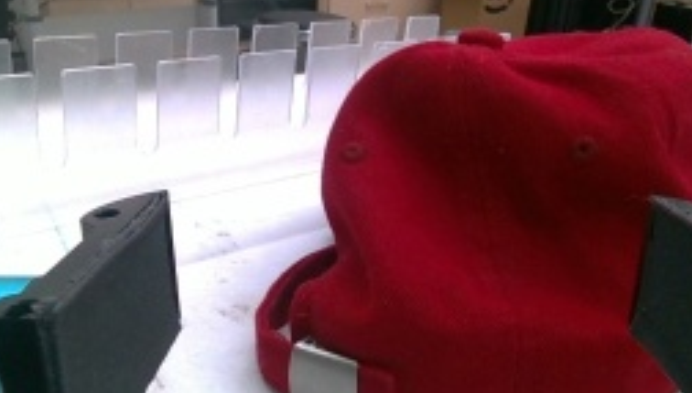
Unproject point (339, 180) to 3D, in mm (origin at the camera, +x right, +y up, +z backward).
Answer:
(-2, 5, -185)

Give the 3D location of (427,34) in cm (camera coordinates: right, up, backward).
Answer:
(5.6, 11.3, -41.5)

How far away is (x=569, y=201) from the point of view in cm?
16.9

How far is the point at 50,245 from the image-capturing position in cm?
24.5

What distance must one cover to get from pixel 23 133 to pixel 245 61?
0.323 feet

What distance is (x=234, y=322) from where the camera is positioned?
0.209 meters

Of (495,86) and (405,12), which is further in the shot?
(405,12)

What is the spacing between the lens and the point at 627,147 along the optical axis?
164 millimetres

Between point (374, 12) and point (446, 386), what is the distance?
10.300ft

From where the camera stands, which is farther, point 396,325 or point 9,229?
point 9,229

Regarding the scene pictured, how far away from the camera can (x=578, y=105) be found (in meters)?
0.172

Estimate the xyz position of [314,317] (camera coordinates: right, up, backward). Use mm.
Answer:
(-9, -35, -173)

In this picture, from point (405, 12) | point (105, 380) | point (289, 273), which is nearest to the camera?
point (105, 380)

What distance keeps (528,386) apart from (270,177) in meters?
0.189

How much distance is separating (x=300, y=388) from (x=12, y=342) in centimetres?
12.0

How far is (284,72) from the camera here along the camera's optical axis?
0.955 feet

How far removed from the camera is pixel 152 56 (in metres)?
0.269

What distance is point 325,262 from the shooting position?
215mm

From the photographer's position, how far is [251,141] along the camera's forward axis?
298mm

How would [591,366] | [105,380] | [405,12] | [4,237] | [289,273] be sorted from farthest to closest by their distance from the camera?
[405,12], [4,237], [289,273], [591,366], [105,380]

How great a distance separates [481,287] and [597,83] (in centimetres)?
6.9

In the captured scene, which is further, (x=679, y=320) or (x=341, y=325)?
(x=341, y=325)

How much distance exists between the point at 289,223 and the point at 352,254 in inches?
4.00
